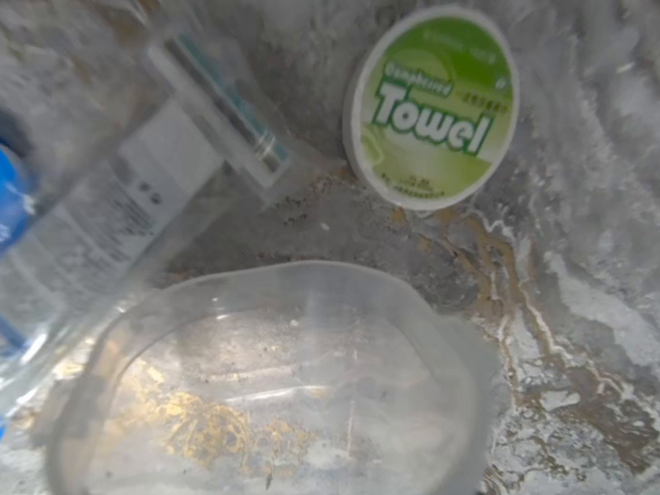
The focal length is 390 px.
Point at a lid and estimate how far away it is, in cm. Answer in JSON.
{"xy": [430, 116], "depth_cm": 10.2}
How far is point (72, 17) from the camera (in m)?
0.094
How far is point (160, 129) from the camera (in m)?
0.103
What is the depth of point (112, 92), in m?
0.100
